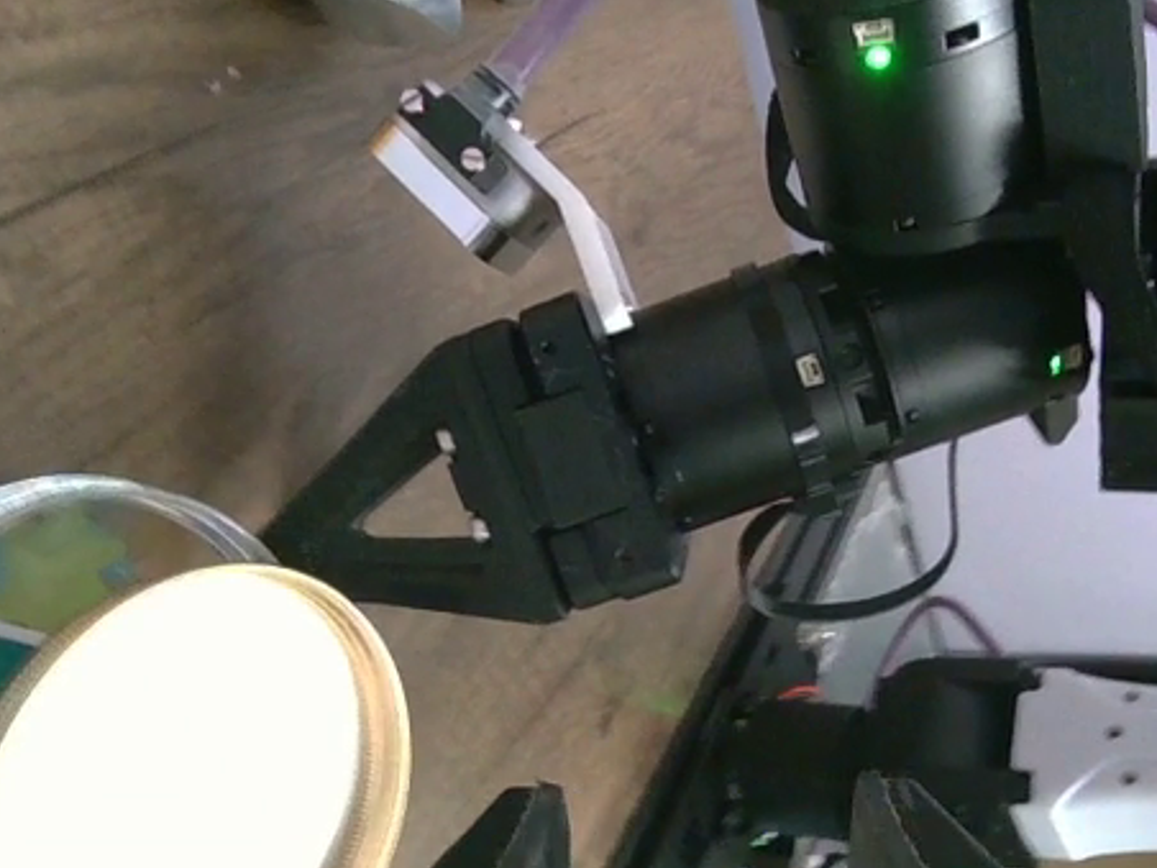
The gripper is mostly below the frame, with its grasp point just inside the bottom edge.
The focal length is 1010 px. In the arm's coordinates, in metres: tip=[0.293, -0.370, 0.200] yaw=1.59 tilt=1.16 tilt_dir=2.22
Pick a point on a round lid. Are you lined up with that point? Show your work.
Round lid: at (180, 800)
Where the gripper would land if lowered straight down: (30, 761)
Offset right in the picture ~ 0.029 m
Offset up in the picture ~ -0.011 m
Picture right, in the arm's axes = (cos(yaw), sin(yaw)) = (cos(1.59), sin(1.59)) = (-0.019, 1.000)
Picture up, in the arm's axes = (-sin(yaw), cos(yaw)) = (-1.000, -0.019)
Move = offset right * picture right + offset up * picture up = 0.029 * (-0.019, 1.000) + (-0.011) * (-1.000, -0.019) = (0.010, 0.029) m
Target = tip + move = (0.293, -0.370) + (0.010, 0.029) = (0.303, -0.341) m
Distance to move = sqrt(0.010**2 + 0.029**2) = 0.031 m
Lined up (within 0.02 m)? 0.031 >= 0.02, so no
